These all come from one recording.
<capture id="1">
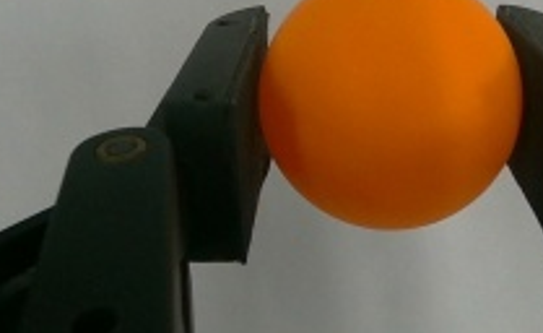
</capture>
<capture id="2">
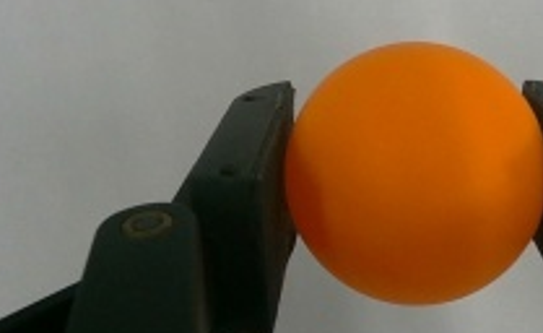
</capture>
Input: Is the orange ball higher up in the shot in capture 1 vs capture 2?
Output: yes
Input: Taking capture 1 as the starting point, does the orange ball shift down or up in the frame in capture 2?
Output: down
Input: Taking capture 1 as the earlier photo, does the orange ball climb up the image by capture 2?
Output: no
